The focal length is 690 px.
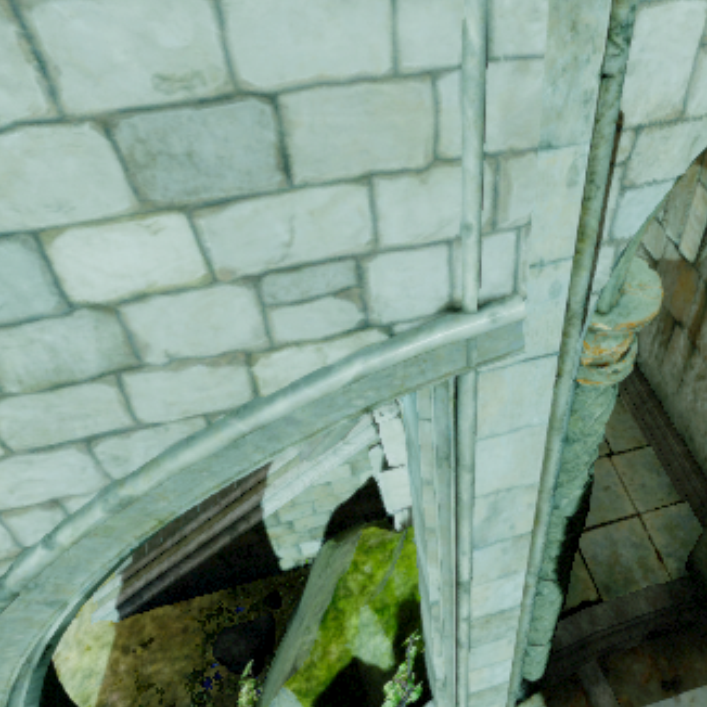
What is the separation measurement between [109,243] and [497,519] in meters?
2.54

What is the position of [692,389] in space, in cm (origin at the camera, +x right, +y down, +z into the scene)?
(392, 40, 756)

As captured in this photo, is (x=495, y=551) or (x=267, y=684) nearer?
(x=495, y=551)

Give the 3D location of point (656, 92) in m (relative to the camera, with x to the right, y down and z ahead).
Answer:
(0.92, -0.79, 1.91)

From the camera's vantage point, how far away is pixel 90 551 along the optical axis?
313 cm

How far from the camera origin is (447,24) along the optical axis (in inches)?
65.4

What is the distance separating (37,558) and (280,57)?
222 cm

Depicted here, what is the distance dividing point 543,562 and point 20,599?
332cm

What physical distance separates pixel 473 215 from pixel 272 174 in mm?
632

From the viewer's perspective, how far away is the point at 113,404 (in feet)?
8.23

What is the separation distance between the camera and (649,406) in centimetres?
851

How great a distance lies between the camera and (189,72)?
1.68m

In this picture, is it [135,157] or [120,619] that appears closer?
[135,157]

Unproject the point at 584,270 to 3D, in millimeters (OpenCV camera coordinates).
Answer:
(838, -305, 2385)

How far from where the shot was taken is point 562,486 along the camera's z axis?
13.9 feet

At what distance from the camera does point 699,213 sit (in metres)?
6.55

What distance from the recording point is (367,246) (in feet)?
7.13

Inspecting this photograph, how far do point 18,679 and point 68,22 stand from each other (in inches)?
137

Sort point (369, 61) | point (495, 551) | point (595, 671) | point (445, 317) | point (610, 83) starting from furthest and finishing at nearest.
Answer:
point (595, 671)
point (495, 551)
point (445, 317)
point (610, 83)
point (369, 61)

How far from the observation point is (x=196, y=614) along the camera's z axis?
1153 cm

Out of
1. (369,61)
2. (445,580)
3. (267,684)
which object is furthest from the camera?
(267,684)

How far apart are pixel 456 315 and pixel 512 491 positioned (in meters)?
1.44

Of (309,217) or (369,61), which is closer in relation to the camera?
(369,61)
